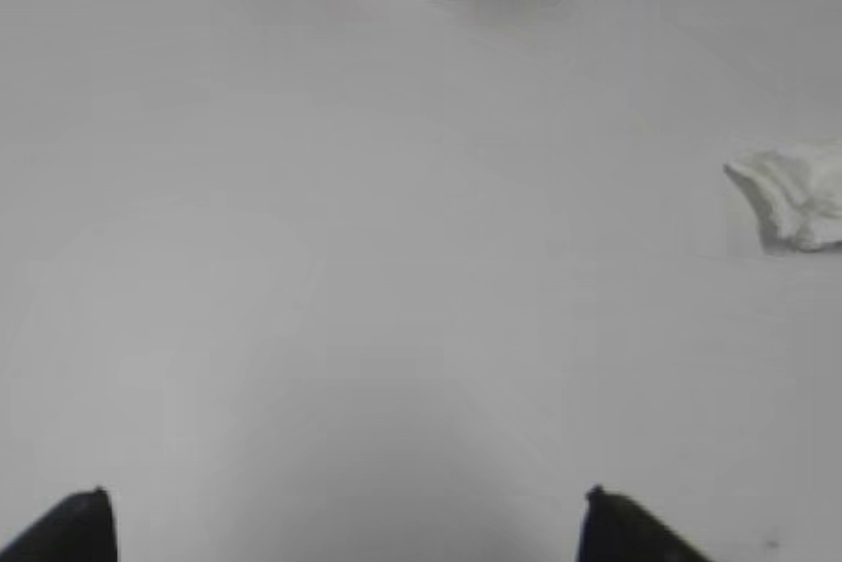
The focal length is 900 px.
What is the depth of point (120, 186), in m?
0.346
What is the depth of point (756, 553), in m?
0.332
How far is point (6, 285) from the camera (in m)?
0.337
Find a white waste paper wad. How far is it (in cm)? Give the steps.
Pixel: (817, 191)
Opposite edges: (802, 143), (817, 248)
Size in pixels = sqrt((817 - 802)**2 + (248 - 143)**2) = 106 px
Actual size ~ 4.4 cm
Distance = focal length * actual size / size in pixels = 900 * 4.4 / 106 = 37.4 cm
